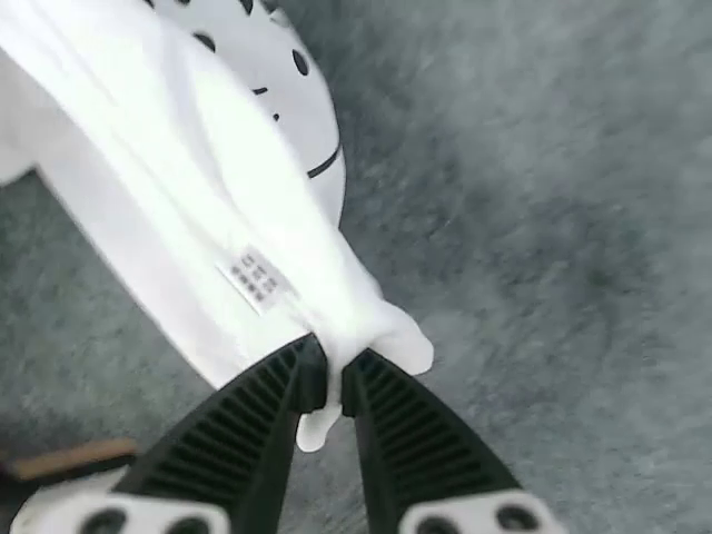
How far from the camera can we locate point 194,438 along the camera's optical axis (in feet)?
0.297

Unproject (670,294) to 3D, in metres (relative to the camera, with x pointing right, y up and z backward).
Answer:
(0.168, -0.015, -0.279)

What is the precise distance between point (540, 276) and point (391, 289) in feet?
0.263

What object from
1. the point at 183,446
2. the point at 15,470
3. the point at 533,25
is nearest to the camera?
the point at 183,446

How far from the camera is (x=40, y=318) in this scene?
0.244 meters

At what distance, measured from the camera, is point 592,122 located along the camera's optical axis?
24.8 cm

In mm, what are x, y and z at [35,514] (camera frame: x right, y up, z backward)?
(-169, -125, -253)

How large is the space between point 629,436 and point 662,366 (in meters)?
0.048

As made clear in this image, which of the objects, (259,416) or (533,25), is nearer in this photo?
(259,416)

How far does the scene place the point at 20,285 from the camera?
239 millimetres

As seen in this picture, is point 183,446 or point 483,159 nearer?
point 183,446

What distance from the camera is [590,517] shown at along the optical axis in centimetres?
31.6

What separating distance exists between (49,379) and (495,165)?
24.8cm

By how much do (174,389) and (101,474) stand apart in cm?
6.0

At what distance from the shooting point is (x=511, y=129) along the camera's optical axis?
0.244 m

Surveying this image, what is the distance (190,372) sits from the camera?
260mm

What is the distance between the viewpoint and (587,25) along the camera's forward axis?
9.21 inches
